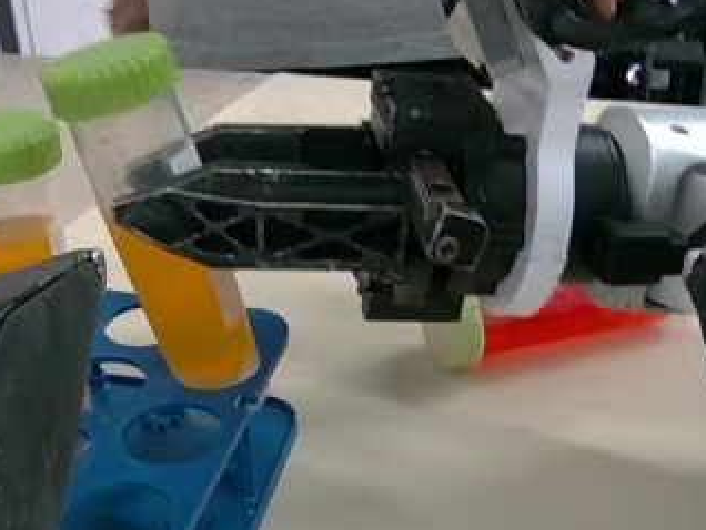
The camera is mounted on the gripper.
greater camera distance (the red tube at pixel (562, 327), point (114, 185))	the red tube at pixel (562, 327)
3D dist point (303, 444) to the red tube at pixel (562, 327)	0.119 metres
the green-capped orange tube at pixel (7, 182) range from camera	0.254 metres
